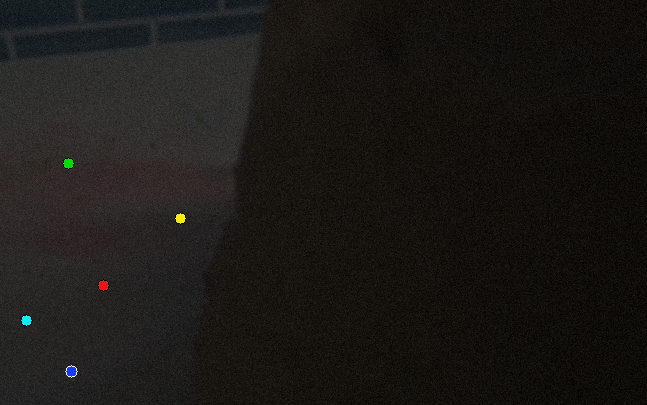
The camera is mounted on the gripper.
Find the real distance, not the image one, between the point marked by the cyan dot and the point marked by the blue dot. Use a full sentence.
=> Taking depth into account, the point marked by the cyan dot and the point marked by the blue dot are 3.4 centimetres apart.
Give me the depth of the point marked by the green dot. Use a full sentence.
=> Relative to the camera, the point marked by the green dot sits at a depth of 28.9 centimetres.
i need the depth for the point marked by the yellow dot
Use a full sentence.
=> From the viewpoint of this photo, the point marked by the yellow dot is 27.0 centimetres away.
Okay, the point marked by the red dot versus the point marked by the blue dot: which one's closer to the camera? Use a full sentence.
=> From the camera's viewpoint, the closer of the point marked by the red dot and the point marked by the blue dot is the point marked by the blue dot.
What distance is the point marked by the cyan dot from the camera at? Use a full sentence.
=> In this image, the depth of the point marked by the cyan dot is roughly 20.9 centimetres.
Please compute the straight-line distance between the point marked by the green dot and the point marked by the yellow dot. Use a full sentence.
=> The estimated distance from the point marked by the yellow dot to the point marked by the green dot is 8.5 centimetres.
